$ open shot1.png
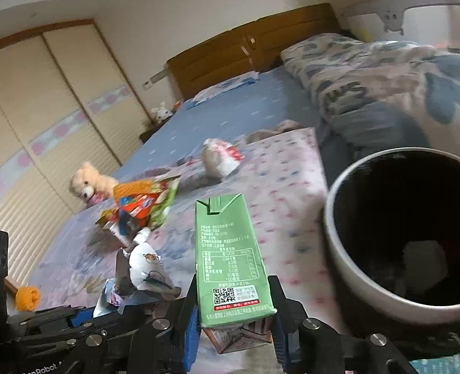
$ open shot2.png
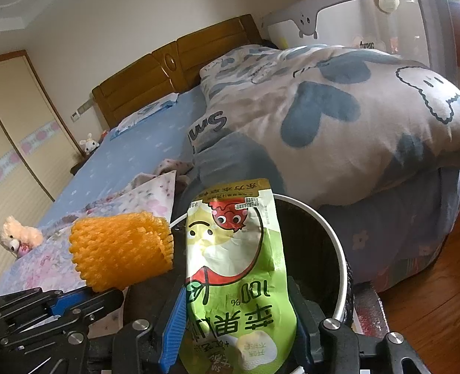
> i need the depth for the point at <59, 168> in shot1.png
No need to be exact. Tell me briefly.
I'd estimate 5 ft.
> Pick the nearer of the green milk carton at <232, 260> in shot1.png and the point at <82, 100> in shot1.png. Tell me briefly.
Should be the green milk carton at <232, 260> in shot1.png.
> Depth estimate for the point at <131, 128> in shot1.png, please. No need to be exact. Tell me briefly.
Depth: 8 ft.
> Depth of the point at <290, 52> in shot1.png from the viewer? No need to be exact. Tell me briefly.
Looks like 6 ft.
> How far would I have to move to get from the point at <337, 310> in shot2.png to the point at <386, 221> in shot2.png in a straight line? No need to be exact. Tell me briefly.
The distance is about 1 ft.
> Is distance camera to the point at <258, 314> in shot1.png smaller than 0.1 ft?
no
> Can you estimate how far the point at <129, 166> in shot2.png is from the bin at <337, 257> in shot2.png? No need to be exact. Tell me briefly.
Around 3 ft, point to point.
